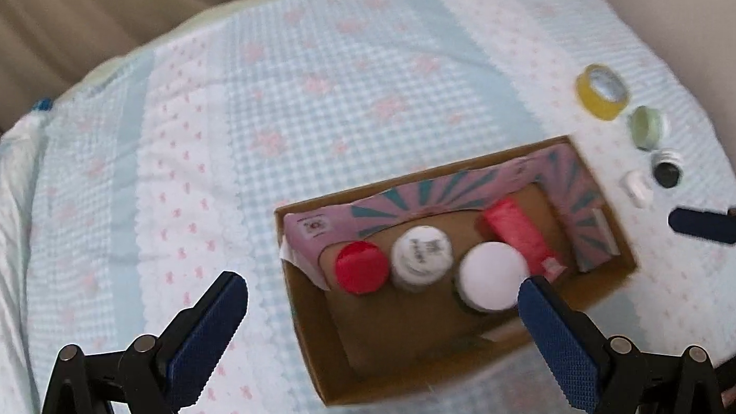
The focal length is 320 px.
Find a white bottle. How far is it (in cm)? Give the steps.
Pixel: (420, 254)
Opposite edges: (391, 273), (449, 241)
Span in the image = √((449 − 391)² + (273 − 241)²) = 66 px
Actual span ≈ 5.3 cm
Depth = focal length × actual span ÷ span in the image = 320 × 5.3 ÷ 66 = 25.7 cm
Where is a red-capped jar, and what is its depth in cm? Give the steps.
Pixel: (361, 267)
Opposite edges: (356, 241), (366, 294)
Span in the image = √((366 − 356)² + (294 − 241)²) = 54 px
Actual span ≈ 5.1 cm
Depth = focal length × actual span ÷ span in the image = 320 × 5.1 ÷ 54 = 30.2 cm
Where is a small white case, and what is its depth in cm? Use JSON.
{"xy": [638, 186], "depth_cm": 36.4}
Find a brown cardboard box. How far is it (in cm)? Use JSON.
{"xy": [331, 380], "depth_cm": 22.3}
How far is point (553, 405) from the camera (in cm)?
25.4
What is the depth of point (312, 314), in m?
0.257
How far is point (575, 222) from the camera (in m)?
0.321
